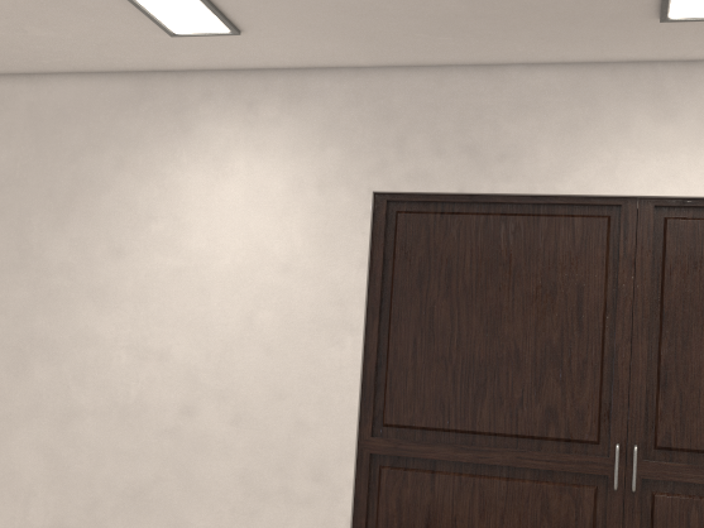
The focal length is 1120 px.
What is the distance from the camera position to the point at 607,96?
198 inches

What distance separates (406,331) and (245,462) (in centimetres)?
96

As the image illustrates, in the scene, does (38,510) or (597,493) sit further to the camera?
(38,510)

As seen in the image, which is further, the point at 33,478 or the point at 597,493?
the point at 33,478

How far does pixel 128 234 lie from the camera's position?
17.9ft

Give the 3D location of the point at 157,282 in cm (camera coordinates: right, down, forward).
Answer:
(-95, 9, 539)

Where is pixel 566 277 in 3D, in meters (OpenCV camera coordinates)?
(0.93, 0.06, 5.01)

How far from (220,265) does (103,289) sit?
2.05ft

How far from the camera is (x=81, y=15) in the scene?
4746 mm

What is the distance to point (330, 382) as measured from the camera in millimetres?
5139

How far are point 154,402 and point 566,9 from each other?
2.57 meters

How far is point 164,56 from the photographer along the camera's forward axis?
527 centimetres

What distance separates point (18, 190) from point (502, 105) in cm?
245

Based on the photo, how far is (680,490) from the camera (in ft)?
15.8

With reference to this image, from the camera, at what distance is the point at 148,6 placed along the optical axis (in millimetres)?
4564

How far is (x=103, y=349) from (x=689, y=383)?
8.84 ft

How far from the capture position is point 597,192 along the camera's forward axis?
4.98 meters

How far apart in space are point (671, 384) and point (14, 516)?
10.3 feet

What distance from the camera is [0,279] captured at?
5594 millimetres

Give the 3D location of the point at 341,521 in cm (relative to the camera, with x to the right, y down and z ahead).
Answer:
(-5, 116, 504)
